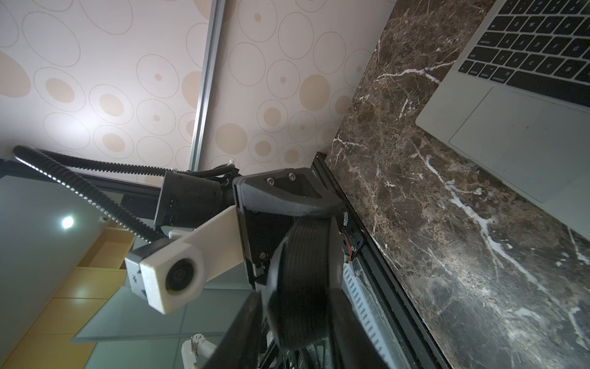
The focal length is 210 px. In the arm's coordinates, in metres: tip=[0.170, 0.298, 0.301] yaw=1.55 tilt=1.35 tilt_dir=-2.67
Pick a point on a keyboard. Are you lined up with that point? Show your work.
Keyboard: at (531, 53)
Where the gripper would land, going straight down: (315, 302)
Gap right in the image ≈ 0.101 m
Gap up in the image ≈ 0.258 m
Image right, in the arm's axes = (cos(yaw), sin(yaw)) = (cos(1.55), sin(1.55)) = (0.021, 1.000)
Image up, in the arm's axes = (-sin(yaw), cos(yaw)) = (-1.000, 0.021)
Move = gap right × image right + gap up × image up = 0.101 × (0.021, 1.000) + 0.258 × (-1.000, 0.021) = (-0.256, 0.106) m
New position = tip + move = (0.170, 0.298) + (-0.256, 0.106) = (-0.086, 0.404) m
Distance to move = √((-0.256)² + 0.106²) = 0.277 m
Lined up (within 0.02 m)? 0.277 ≥ 0.02, so no
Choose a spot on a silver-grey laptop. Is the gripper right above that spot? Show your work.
Silver-grey laptop: at (507, 109)
Where the gripper would land, going straight down: (315, 302)
Gap right in the image ≈ 0.055 m
Gap up in the image ≈ 0.212 m
Image right, in the arm's axes = (cos(yaw), sin(yaw)) = (cos(1.55), sin(1.55)) = (0.021, 1.000)
Image up, in the arm's axes = (-sin(yaw), cos(yaw)) = (-1.000, 0.021)
Move = gap right × image right + gap up × image up = 0.055 × (0.021, 1.000) + 0.212 × (-1.000, 0.021) = (-0.211, 0.059) m
New position = tip + move = (0.170, 0.298) + (-0.211, 0.059) = (-0.041, 0.357) m
Distance to move = √((-0.211)² + 0.059²) = 0.219 m
Lined up (within 0.02 m)? 0.219 ≥ 0.02, so no
